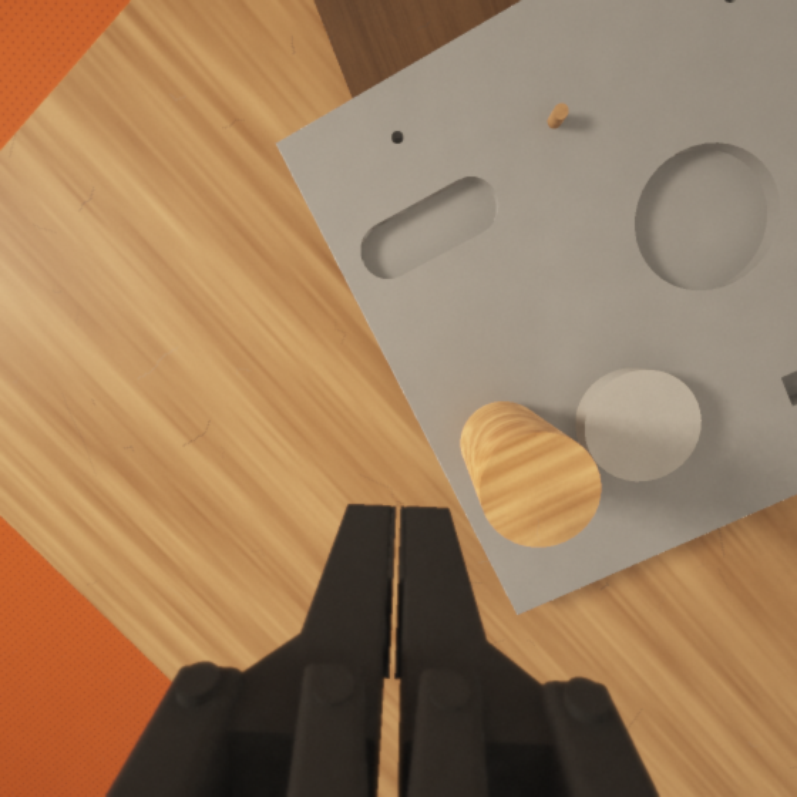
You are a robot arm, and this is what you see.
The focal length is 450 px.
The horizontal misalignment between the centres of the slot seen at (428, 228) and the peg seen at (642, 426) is 108 mm.
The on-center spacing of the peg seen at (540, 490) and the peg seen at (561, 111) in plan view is 119 mm.
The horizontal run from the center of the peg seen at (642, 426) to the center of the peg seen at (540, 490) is 50 mm.
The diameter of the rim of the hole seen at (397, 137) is 5 mm.
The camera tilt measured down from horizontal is 81°.
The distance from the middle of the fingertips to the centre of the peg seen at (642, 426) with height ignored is 88 mm.
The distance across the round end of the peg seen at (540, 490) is 33 mm.
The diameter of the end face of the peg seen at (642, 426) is 42 mm.
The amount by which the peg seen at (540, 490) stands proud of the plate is 55 mm.
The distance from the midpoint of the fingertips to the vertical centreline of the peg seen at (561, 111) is 132 mm.
